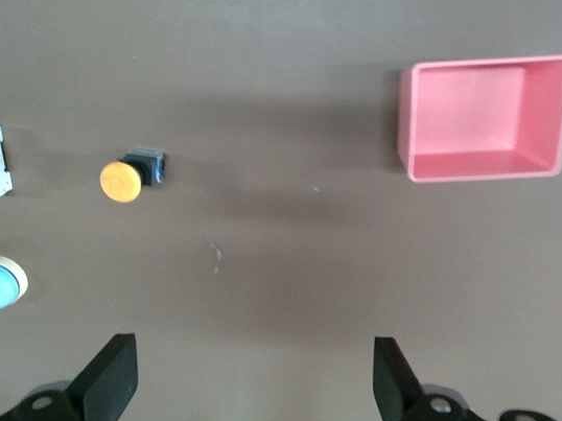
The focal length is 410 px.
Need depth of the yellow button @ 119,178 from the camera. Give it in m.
It's roughly 0.380m from the lens.
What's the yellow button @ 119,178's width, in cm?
The yellow button @ 119,178: about 4.0cm.
